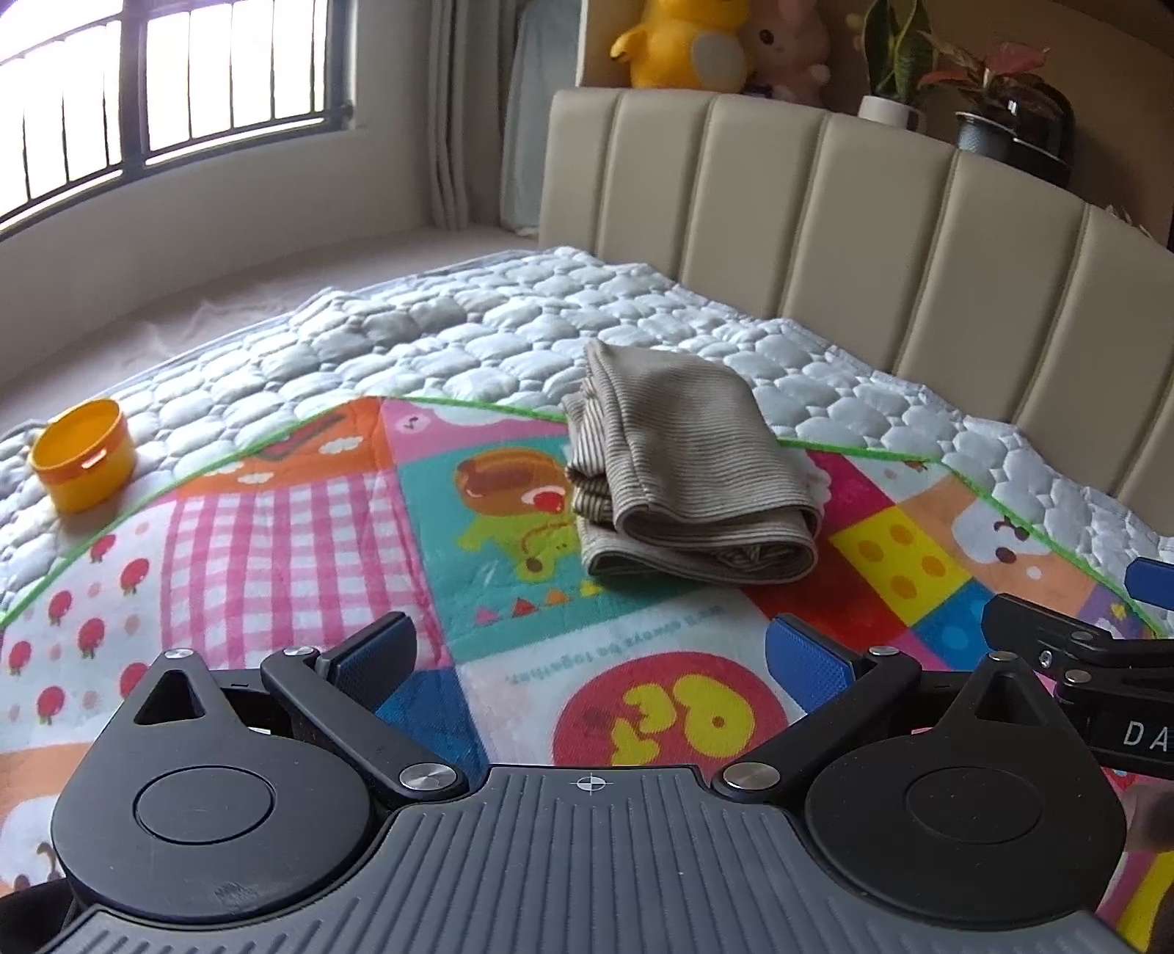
To place the yellow plush at the padded headboard at pixel (972,279), the robot would have to move it horizontally to the right in the image.
In the photo, the cloth at pixel (682,478) appears, relative to the padded headboard at pixel (972,279), more to the left.
the depth move for the cloth at pixel (682,478) to reach the padded headboard at pixel (972,279), relative to the camera, is farther
The answer for where the yellow plush is vertically in the image relative to the padded headboard at pixel (972,279) is up.
toward the yellow plush, the camera-relative depth direction for the padded headboard at pixel (972,279): farther
